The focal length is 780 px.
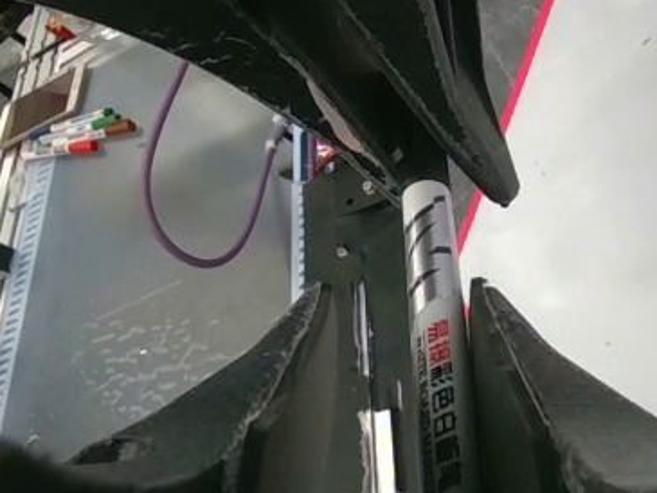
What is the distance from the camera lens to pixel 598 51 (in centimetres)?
34.3

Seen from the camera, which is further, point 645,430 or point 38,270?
point 38,270

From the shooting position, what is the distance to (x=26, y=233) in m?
0.888

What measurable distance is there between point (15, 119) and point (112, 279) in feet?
1.196

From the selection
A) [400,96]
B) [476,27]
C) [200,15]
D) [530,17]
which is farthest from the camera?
[530,17]

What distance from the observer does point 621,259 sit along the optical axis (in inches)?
13.61

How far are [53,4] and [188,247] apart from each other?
0.600 m

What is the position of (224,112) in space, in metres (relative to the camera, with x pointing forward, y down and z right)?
(0.769, -0.132, -0.099)

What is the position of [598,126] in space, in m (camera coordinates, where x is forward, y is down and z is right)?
(0.349, -0.056, 0.126)

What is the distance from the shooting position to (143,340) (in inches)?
27.41

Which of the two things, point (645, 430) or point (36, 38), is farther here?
point (36, 38)

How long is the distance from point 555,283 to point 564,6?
139 mm

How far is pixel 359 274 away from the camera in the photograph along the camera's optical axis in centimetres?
57.6

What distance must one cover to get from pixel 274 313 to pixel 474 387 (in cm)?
48.8

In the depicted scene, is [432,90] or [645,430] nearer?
[645,430]

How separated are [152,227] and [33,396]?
192mm

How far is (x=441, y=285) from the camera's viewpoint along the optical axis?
0.467 feet

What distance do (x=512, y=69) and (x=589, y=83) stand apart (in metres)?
0.231

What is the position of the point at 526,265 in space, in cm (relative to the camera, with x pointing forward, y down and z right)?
(41.7, 1.0, 10.9)

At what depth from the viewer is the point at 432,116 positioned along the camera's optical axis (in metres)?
0.155

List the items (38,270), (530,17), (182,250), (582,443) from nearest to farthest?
(582,443) → (530,17) → (182,250) → (38,270)

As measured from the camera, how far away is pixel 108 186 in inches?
32.83

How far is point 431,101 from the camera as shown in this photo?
15.1 centimetres
